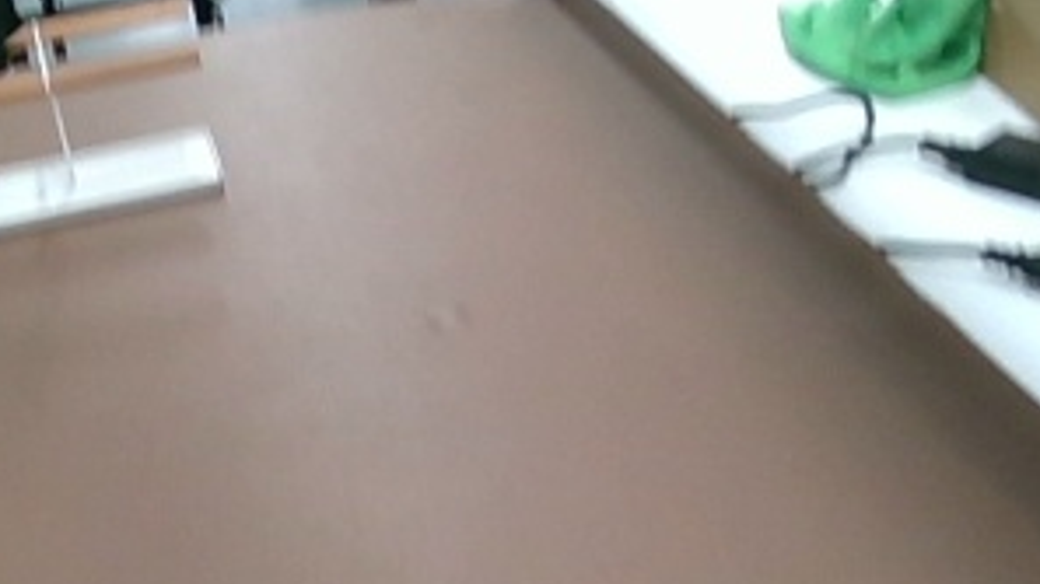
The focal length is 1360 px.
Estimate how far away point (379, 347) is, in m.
0.85
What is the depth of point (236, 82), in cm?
128.8
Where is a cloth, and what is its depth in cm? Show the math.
Pixel: (915, 40)
Edges: (788, 51), (986, 22)
Apparent span = √((986 - 788)² + (51 - 22)²) = 200 px
Physical span ≈ 15.7 cm
Distance = focal length · physical span / apparent span = 1360 · 15.7 / 200 = 106.8 cm
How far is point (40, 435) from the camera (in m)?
0.81
